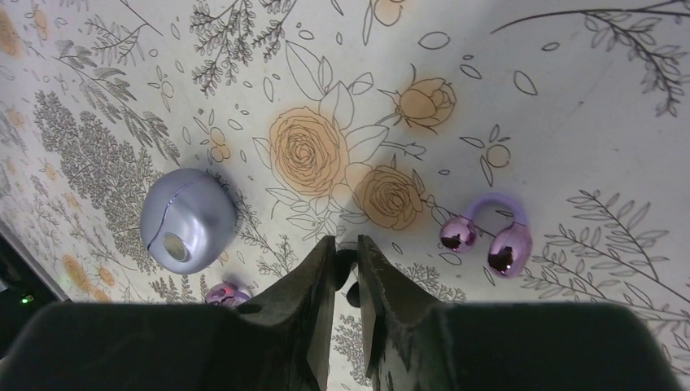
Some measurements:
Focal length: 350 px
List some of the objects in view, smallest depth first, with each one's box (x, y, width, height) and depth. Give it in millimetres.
- purple metallic earring: [440, 193, 92, 85]; 111 mm
- silver oval case: [140, 169, 96, 106]; 166 mm

